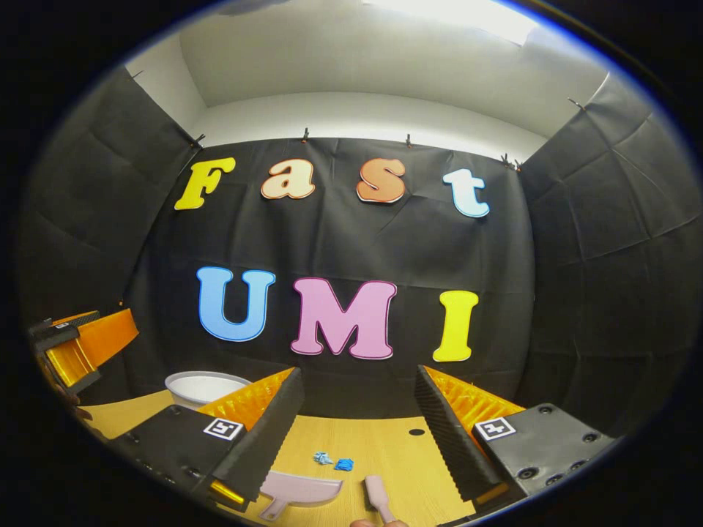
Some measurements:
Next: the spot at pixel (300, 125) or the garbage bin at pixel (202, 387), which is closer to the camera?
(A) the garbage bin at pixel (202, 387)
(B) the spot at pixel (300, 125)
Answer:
A
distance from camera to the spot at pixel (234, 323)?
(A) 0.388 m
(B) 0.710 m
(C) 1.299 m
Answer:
B
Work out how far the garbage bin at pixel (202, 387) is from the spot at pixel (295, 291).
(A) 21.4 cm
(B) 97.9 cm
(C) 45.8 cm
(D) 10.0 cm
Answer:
C
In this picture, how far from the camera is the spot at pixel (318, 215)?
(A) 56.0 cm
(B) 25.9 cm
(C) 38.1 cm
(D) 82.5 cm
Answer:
D
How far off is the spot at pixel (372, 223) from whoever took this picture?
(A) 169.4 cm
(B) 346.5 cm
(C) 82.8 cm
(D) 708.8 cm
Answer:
C
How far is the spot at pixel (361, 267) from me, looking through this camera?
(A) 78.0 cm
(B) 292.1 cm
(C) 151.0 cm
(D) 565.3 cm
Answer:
A
